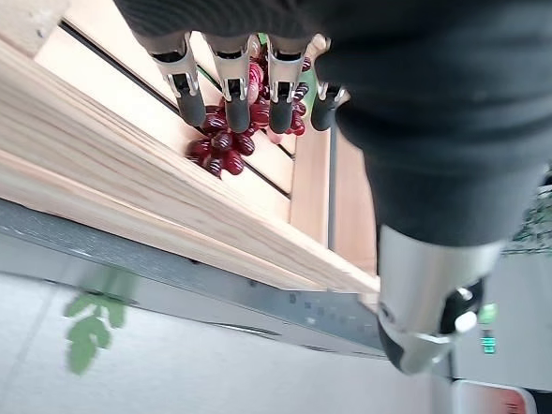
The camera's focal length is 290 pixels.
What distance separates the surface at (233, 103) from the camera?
16.4 cm.

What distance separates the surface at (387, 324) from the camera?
11.0 cm.

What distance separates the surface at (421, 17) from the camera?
4.8 cm.

